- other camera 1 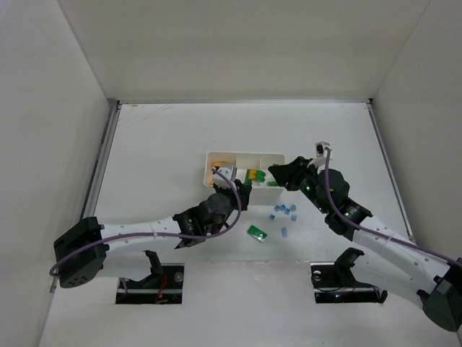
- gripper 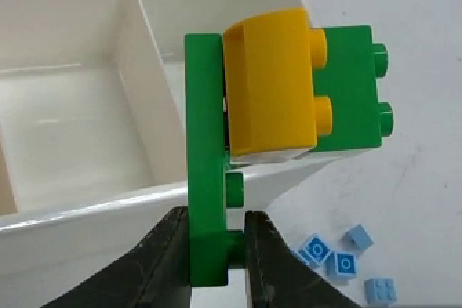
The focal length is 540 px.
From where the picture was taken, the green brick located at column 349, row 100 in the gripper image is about 0.13 m away.
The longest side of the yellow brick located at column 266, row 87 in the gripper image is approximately 0.03 m.
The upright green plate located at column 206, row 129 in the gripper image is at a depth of 0.13 m.
